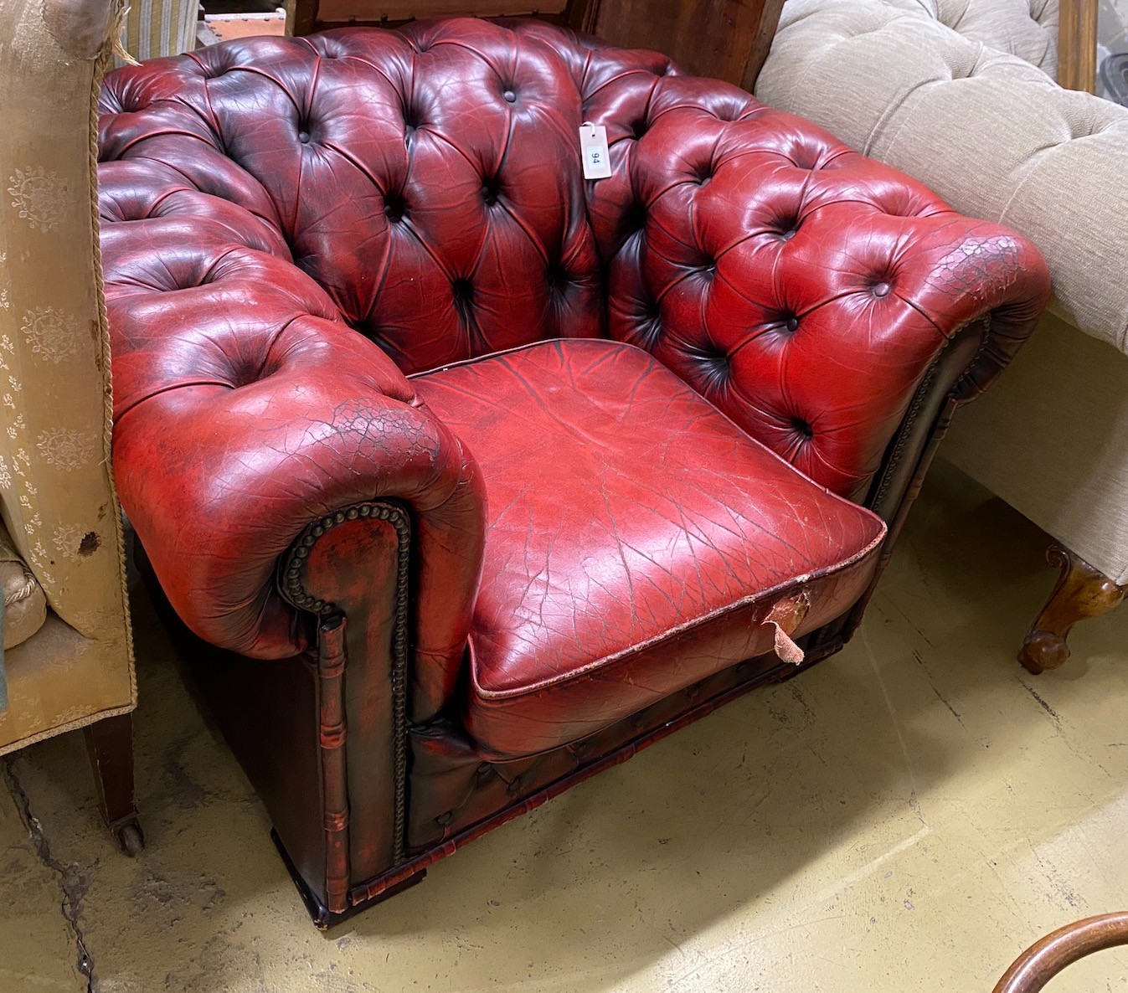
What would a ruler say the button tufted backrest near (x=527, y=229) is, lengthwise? From one end to the other, the button tufted backrest near (x=527, y=229) is roughly 1.12 m.
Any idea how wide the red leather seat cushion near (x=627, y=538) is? The real-world width of the red leather seat cushion near (x=627, y=538) is close to 0.54 m.
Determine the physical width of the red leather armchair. From the image, the width of the red leather armchair is estimated at 1.10 m.
